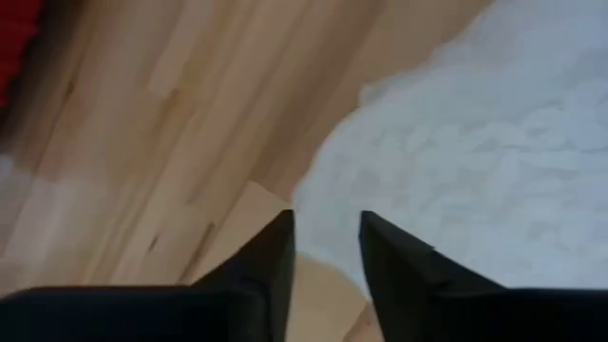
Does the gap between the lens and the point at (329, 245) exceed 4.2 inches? Yes.
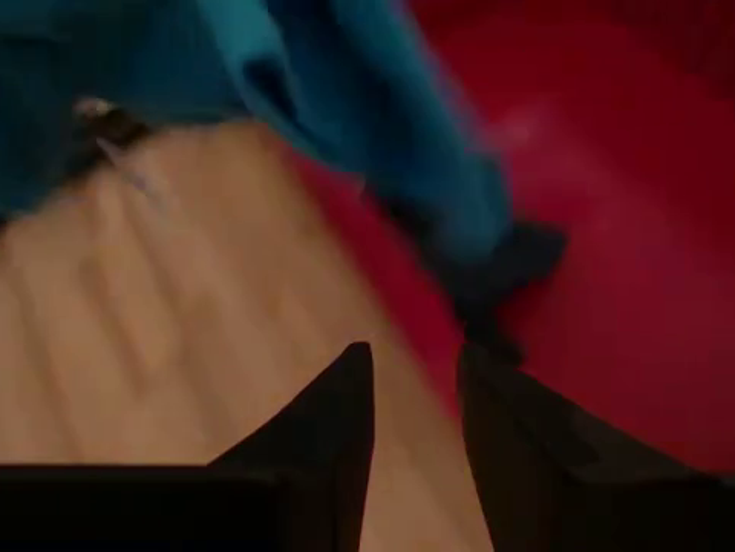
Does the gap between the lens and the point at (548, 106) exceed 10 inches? Yes.
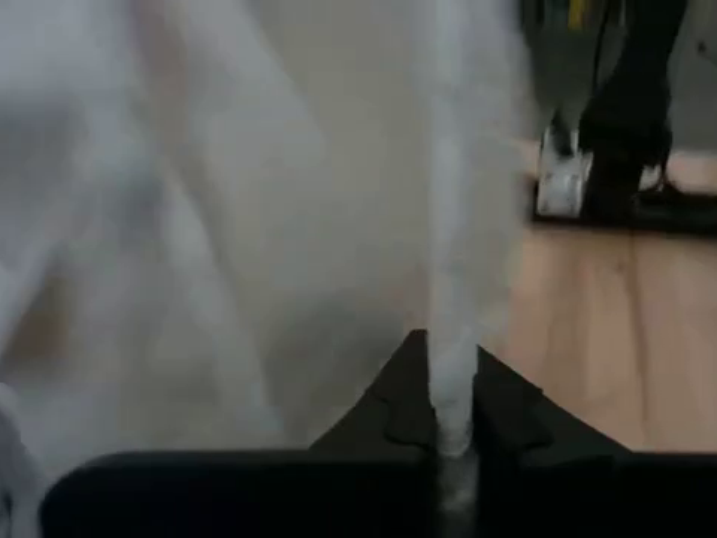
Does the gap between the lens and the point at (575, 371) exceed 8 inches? Yes.
